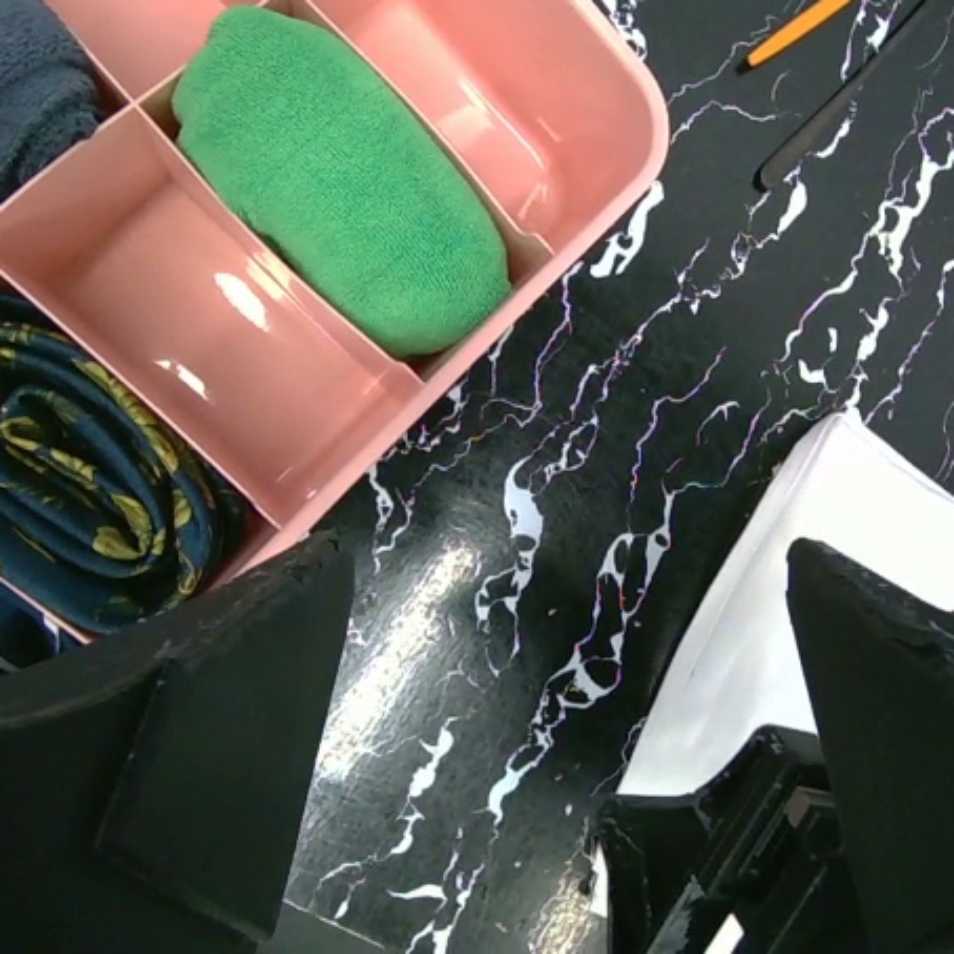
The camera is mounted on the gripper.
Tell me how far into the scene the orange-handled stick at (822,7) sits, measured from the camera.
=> approx. 37.8 centimetres
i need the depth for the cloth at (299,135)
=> approx. 23.3 centimetres
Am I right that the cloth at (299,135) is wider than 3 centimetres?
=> yes
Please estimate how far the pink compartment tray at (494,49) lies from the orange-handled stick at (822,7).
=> approx. 17.4 centimetres
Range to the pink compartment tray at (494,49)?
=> approx. 30.1 centimetres
